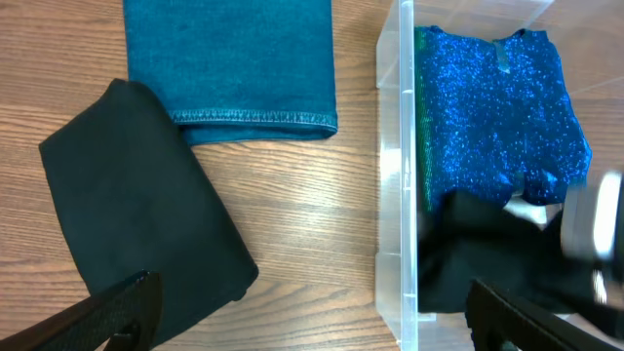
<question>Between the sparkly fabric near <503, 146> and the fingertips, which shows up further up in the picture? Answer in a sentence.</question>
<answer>In the picture, the sparkly fabric near <503, 146> appears further up.</answer>
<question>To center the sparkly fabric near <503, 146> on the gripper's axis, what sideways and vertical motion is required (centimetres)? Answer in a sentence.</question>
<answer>The in-plane displacement from the gripper axis to the sparkly fabric near <503, 146> amounts to 21.4 centimetres right and 5.4 centimetres down.</answer>
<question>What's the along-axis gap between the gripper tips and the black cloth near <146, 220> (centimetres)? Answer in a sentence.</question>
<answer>The forward offset of the black cloth near <146, 220> from the gripper's fingertips along the gripper's axis is 17.8 centimetres.</answer>
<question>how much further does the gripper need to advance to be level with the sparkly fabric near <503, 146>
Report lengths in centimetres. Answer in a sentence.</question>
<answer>Moving straight along its axis, the tool tip reaches the level of the sparkly fabric after 26.4 centimetres.</answer>
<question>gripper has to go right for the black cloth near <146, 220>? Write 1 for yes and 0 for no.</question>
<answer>0</answer>
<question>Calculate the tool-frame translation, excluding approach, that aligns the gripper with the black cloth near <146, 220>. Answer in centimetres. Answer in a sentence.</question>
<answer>The sideways and vertical offset from the gripper's axis to the black cloth near <146, 220> is 15.8 centimetres left and 9.7 centimetres down.</answer>
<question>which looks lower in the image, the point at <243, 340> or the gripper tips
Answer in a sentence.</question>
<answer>In the image, the point at <243, 340> appears lower than the gripper tips.</answer>
